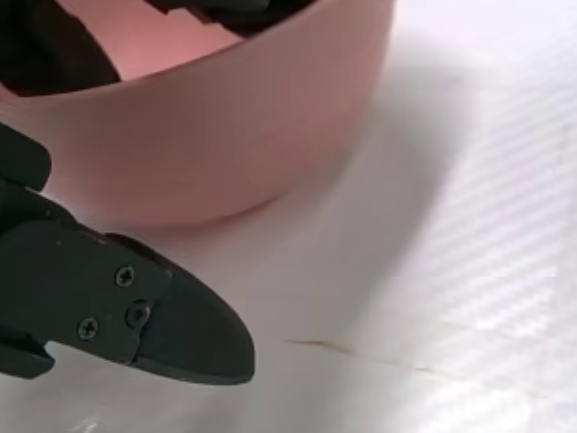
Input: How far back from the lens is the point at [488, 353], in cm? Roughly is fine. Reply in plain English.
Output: The distance from the camera to the point at [488, 353] is 15 cm.
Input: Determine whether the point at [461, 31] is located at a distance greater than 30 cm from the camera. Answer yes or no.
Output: No
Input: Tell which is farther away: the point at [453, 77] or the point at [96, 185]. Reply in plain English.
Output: In terms of distance to the camera, between the point at [453, 77] and the point at [96, 185] the larger belongs to the point at [453, 77].
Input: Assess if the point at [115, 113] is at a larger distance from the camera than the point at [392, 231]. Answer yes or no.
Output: No
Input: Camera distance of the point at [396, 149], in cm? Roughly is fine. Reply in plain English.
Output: From the lens, the point at [396, 149] is about 20 cm away.
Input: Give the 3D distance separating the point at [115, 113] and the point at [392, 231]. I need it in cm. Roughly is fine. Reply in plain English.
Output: The point at [115, 113] and the point at [392, 231] are 7 cm apart.
